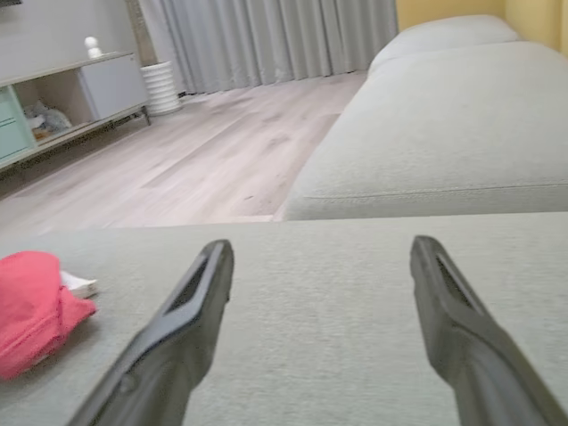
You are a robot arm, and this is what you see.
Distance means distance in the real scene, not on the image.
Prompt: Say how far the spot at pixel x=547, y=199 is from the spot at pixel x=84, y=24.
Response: 3.29m.

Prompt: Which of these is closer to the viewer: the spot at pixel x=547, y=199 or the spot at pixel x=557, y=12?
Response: The spot at pixel x=547, y=199.

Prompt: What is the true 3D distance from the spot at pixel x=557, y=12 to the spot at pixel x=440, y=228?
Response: 1.32m.

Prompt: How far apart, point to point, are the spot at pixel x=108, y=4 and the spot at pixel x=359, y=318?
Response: 3.61m.

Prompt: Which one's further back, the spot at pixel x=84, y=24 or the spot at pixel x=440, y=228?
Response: The spot at pixel x=84, y=24.

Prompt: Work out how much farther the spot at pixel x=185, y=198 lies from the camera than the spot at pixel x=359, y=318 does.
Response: 1.40m.

